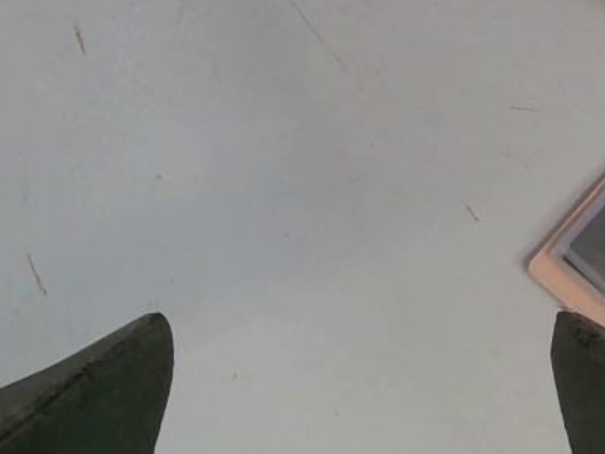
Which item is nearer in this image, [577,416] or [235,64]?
[577,416]

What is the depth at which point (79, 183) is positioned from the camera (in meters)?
0.379

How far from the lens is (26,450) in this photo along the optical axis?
0.089 m

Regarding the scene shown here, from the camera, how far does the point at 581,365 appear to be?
12.2 centimetres

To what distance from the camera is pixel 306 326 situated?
0.345 metres

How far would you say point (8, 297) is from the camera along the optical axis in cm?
37.0

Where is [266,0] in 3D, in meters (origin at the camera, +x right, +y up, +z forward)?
(-0.020, 0.132, 0.388)

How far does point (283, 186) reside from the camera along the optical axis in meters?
0.363

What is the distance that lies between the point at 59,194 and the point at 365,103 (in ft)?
0.586

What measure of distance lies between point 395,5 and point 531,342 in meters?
0.206

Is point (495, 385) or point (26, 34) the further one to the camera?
point (26, 34)

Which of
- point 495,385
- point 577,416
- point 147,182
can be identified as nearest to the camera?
point 577,416

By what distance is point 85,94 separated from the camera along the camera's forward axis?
39.0cm

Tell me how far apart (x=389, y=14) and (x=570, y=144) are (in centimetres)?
12.8

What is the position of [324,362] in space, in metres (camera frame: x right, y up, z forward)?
(0.012, -0.071, 0.339)

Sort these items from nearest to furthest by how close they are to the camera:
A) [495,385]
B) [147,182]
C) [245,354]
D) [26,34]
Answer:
[495,385]
[245,354]
[147,182]
[26,34]

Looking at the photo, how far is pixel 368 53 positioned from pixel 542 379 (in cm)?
20.3

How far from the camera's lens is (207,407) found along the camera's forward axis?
13.48 inches

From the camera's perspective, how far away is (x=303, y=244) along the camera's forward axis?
0.354 metres

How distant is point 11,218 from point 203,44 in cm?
14.6

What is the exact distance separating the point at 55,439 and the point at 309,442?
251mm

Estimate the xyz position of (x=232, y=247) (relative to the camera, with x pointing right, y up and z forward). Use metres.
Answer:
(-0.037, -0.011, 0.359)

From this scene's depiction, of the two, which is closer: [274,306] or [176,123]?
[274,306]
